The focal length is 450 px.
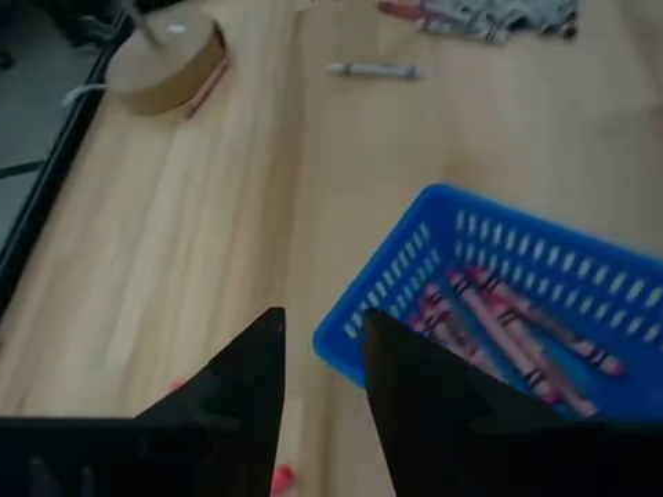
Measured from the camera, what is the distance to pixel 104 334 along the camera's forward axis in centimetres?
33.1

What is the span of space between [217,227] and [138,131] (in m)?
0.19

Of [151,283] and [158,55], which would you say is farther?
[158,55]

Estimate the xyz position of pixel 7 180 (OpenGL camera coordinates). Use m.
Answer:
(-1.648, 0.349, -2.120)

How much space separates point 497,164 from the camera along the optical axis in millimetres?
313

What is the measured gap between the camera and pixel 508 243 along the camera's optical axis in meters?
0.24

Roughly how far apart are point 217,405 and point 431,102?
1.130ft

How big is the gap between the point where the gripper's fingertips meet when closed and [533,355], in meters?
0.17

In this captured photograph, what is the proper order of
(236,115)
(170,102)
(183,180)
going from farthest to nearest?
(170,102) > (236,115) > (183,180)

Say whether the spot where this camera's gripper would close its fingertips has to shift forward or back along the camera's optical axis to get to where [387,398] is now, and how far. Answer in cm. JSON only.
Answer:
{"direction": "back", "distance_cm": 2.2}

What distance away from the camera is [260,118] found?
41.5cm

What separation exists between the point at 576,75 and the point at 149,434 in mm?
382

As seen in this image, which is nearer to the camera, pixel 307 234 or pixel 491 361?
pixel 491 361

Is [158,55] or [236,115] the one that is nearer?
[236,115]

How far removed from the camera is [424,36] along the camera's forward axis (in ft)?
1.34

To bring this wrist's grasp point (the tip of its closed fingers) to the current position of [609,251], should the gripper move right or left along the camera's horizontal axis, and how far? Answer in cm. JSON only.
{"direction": "right", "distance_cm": 11.9}

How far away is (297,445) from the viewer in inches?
9.87

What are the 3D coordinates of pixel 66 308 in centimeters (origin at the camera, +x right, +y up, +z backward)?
(-22.3, -5.1, -35.7)

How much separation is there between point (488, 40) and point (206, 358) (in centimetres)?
33.4

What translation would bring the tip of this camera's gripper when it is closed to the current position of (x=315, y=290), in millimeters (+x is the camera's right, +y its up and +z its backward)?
(-11, -8, -191)

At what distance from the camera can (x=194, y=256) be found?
34.7 centimetres

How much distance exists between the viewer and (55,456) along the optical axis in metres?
0.03

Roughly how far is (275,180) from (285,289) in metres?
0.10

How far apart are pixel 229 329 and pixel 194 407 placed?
0.830ft

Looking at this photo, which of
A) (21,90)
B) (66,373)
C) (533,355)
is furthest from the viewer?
(21,90)

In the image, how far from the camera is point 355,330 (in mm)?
235

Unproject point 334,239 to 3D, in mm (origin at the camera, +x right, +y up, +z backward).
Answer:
(2, 6, -319)
